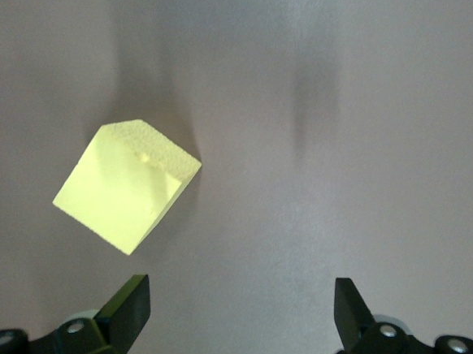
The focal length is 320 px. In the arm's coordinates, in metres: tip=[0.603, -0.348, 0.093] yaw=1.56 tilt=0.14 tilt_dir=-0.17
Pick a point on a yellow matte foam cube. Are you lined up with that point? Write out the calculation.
Yellow matte foam cube: at (131, 173)
Where the gripper would land: (252, 222)
Gap right in the image ≈ -0.071 m
Gap up in the image ≈ 0.056 m
Image right, in the arm's axes = (cos(yaw), sin(yaw)) = (cos(1.56), sin(1.56)) = (0.011, 1.000)
Image up, in the arm's axes = (-sin(yaw), cos(yaw)) = (-1.000, 0.011)
Move = gap right × image right + gap up × image up = -0.071 × (0.011, 1.000) + 0.056 × (-1.000, 0.011) = (-0.057, -0.070) m
New position = tip + move = (0.603, -0.348) + (-0.057, -0.070) = (0.546, -0.418) m
Length of the move = √((-0.057)² + (-0.070)²) = 0.090 m
Lined up (within 0.02 m)? 0.090 ≥ 0.02, so no
